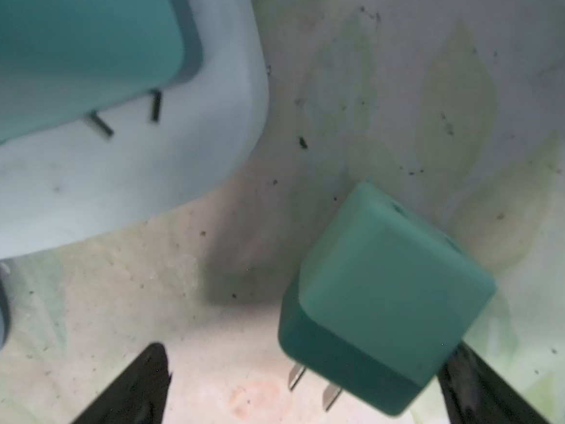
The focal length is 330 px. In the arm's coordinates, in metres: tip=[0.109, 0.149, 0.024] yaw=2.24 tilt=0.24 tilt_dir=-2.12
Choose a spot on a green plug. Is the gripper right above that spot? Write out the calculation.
Green plug: at (387, 294)
Spot straight below the gripper: (298, 353)
Offset right in the picture ≈ 0.022 m
Offset up in the picture ≈ 0.023 m
Picture right, in the arm's axes = (cos(yaw), sin(yaw)) = (cos(2.24), sin(2.24)) = (-0.620, 0.784)
Picture up, in the arm's axes = (-sin(yaw), cos(yaw)) = (-0.784, -0.620)
Move = offset right * picture right + offset up * picture up = 0.022 * (-0.620, 0.784) + 0.023 * (-0.784, -0.620) = (-0.032, 0.003) m
Target = tip + move = (0.109, 0.149) + (-0.032, 0.003) = (0.077, 0.152) m
Length of the move = sqrt((-0.032)^2 + 0.003^2) = 0.032 m
Lined up (within 0.02 m)? 0.032 >= 0.02, so no
